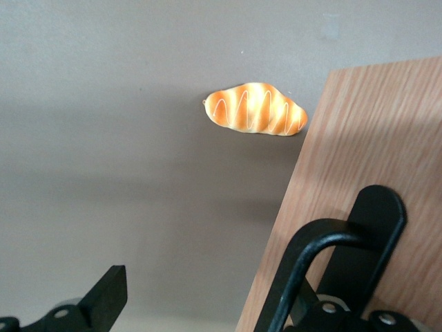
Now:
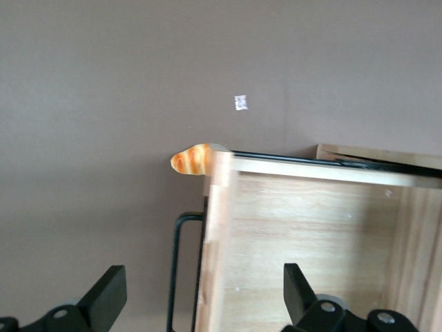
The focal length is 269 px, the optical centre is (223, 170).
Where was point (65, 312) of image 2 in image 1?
on the gripper
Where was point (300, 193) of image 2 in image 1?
out of view
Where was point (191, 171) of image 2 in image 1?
[236, 125]
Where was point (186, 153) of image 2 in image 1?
[234, 93]
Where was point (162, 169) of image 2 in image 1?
[189, 111]
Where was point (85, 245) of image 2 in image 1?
[55, 211]
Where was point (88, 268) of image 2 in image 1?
[57, 243]
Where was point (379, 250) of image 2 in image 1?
out of view
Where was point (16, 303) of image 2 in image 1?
out of view
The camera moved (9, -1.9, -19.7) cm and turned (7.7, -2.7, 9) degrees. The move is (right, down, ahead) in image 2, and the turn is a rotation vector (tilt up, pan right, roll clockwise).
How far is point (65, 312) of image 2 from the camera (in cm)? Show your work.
Same point in image 1: it moves with the camera, so can't triangulate
Depth ≈ 10.1 cm
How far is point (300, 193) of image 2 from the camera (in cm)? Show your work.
Same point in image 1: out of view, so can't triangulate
Depth ≈ 37.4 cm
